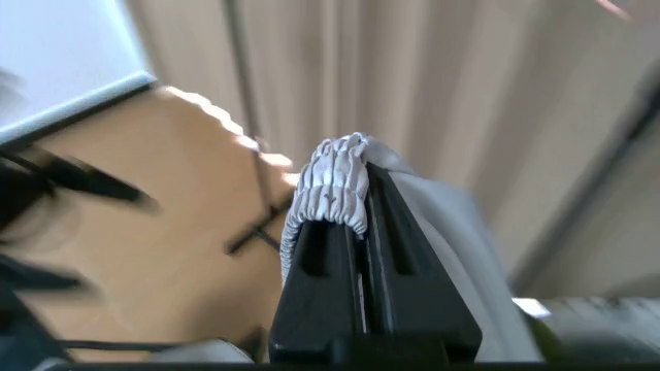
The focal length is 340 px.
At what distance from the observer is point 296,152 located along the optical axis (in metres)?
1.259

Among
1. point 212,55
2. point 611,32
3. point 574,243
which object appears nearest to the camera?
point 611,32

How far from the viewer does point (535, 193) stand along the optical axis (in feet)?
2.499

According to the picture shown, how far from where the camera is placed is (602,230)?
0.720 m

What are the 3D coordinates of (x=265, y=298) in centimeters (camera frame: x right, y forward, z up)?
(-18.5, 98.8, -33.4)

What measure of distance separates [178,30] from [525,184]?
122.7 centimetres

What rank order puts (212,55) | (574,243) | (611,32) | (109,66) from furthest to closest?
(109,66), (212,55), (574,243), (611,32)

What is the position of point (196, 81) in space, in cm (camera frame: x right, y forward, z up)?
(-53.7, 135.9, 42.5)

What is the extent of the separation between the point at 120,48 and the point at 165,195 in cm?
93.1

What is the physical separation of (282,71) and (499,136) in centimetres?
64.9

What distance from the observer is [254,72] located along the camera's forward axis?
108.4cm

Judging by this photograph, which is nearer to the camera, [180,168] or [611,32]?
[611,32]

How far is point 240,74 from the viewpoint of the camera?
116.3 centimetres

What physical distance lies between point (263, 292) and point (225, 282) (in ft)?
0.413

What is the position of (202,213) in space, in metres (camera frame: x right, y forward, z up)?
(-0.449, 1.197, -0.101)

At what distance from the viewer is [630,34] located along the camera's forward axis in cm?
50.3

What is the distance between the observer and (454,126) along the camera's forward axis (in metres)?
0.782

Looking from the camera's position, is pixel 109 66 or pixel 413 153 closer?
pixel 413 153

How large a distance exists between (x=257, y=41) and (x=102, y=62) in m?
1.150

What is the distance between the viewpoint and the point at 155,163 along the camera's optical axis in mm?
1383

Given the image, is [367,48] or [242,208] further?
[242,208]

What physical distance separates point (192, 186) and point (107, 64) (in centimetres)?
94.2

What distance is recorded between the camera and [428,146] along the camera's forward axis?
0.867 metres
